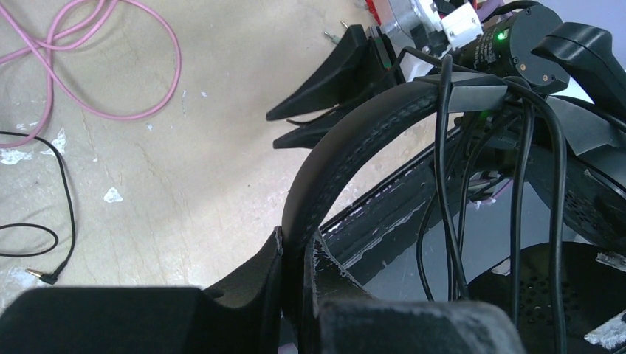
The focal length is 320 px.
Tell me if point column 260, row 47 is farther away than point column 390, row 214. Reply YES or NO.

NO

How far into the scene is point column 117, row 16, counting from the camera?

331 millimeters

If I'm looking through this camera, how far away is point column 136, row 211?

355 millimeters

How distant is point column 136, row 211 from point column 260, row 47?

246 millimeters

I need the actual distance from point column 117, row 16 to point column 390, row 214, not the on-screen one.

438 millimeters

Looking at this photo, what's the depth of point column 305, row 204?

113 millimeters

